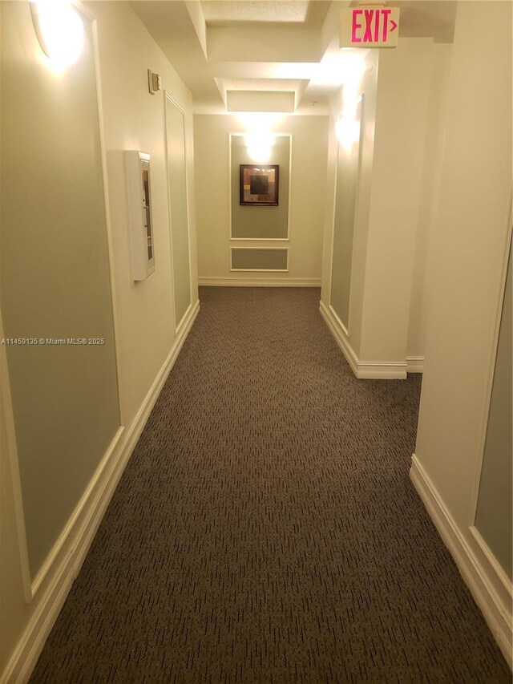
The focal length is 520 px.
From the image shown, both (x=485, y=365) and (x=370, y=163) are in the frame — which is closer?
(x=485, y=365)

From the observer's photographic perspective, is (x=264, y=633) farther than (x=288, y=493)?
No

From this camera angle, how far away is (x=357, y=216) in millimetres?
4211

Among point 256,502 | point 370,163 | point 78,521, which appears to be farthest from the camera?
point 370,163

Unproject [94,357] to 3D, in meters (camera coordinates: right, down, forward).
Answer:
(-0.74, 0.07, 2.35)

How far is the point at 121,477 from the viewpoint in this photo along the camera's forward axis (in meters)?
2.73

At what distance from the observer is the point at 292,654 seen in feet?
5.63

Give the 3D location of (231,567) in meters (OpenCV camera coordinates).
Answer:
(-0.10, 0.92, 2.10)

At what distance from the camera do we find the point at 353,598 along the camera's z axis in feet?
6.39

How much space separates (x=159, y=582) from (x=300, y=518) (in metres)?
0.72

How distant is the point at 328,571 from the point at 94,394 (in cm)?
127

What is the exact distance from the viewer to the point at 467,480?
6.72ft

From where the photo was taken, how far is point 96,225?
7.68 ft

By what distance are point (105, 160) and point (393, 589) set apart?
7.39 ft

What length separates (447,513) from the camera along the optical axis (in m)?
2.24

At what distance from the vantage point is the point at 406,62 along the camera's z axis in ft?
11.7

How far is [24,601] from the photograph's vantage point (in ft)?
5.27

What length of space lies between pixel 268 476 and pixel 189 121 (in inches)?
169

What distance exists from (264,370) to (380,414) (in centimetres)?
116

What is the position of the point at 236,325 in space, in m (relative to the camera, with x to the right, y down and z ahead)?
(-0.22, -0.18, 5.73)

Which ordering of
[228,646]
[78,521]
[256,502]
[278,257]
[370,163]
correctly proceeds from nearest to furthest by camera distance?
[228,646], [78,521], [256,502], [370,163], [278,257]

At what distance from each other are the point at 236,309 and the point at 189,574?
15.2ft

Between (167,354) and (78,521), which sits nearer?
(78,521)
